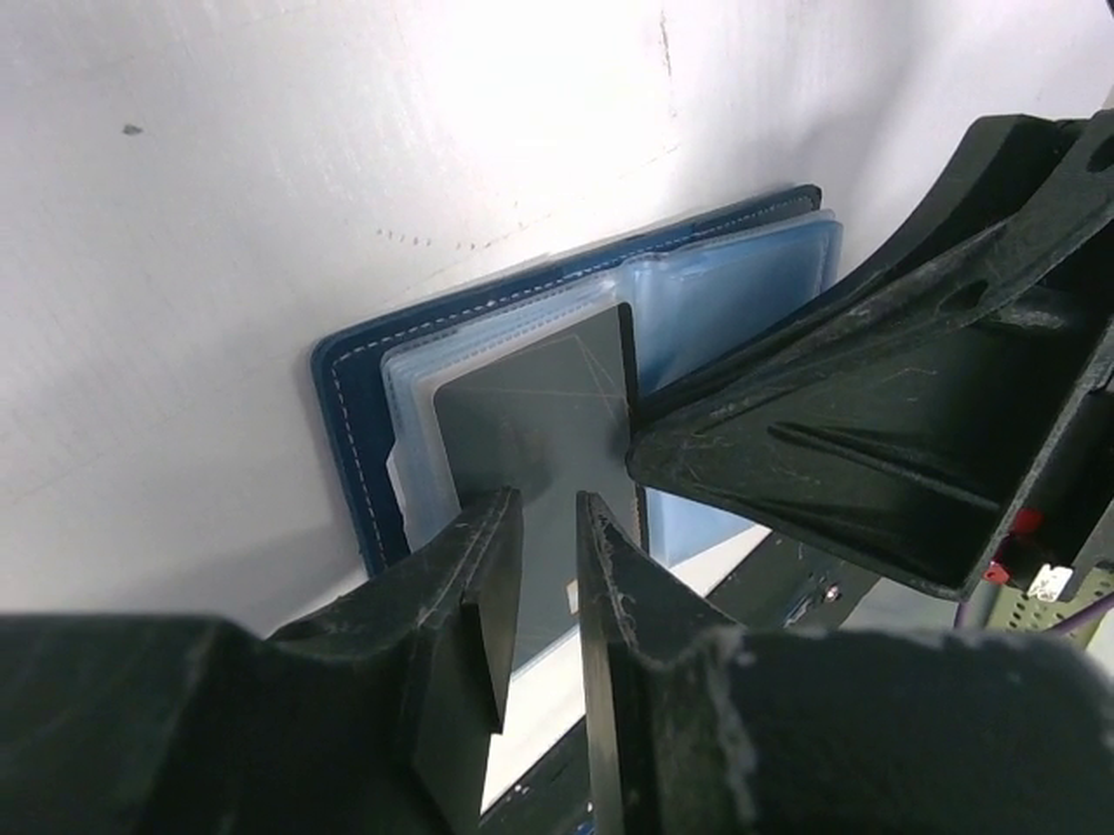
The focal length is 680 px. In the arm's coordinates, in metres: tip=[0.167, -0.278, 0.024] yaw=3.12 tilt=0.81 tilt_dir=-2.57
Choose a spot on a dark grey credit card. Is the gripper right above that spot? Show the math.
Dark grey credit card: pixel (531, 420)
Spot straight below the gripper: (515, 479)
Error right in the image ≈ 0.006 m
Error up in the image ≈ 0.014 m
Image right, in the arm's axes = (cos(yaw), sin(yaw)) = (cos(3.12), sin(3.12)) = (-1.000, 0.022)
Image up, in the arm's axes = (-sin(yaw), cos(yaw)) = (-0.022, -1.000)
Move = error right × image right + error up × image up = 0.006 × (-1.000, 0.022) + 0.014 × (-0.022, -1.000) = (-0.006, -0.014) m
Goal = tip + move = (0.167, -0.278) + (-0.006, -0.014) = (0.161, -0.292) m
Length of the move = √((-0.006)² + (-0.014)²) = 0.015 m
Lined up (within 0.02 m)? 0.015 < 0.02, so yes
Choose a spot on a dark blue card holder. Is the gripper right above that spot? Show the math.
Dark blue card holder: pixel (350, 420)
Spot straight below the gripper: (515, 479)
Error right in the image ≈ -0.034 m
Error up in the image ≈ 0.024 m
Image right, in the arm's axes = (cos(yaw), sin(yaw)) = (cos(3.12), sin(3.12)) = (-1.000, 0.022)
Image up, in the arm's axes = (-sin(yaw), cos(yaw)) = (-0.022, -1.000)
Move = error right × image right + error up × image up = -0.034 × (-1.000, 0.022) + 0.024 × (-0.022, -1.000) = (0.033, -0.025) m
Goal = tip + move = (0.167, -0.278) + (0.033, -0.025) = (0.200, -0.303) m
Length of the move = √(0.033² + (-0.025)²) = 0.041 m
Lined up (within 0.02 m)? 0.041 ≥ 0.02, so no
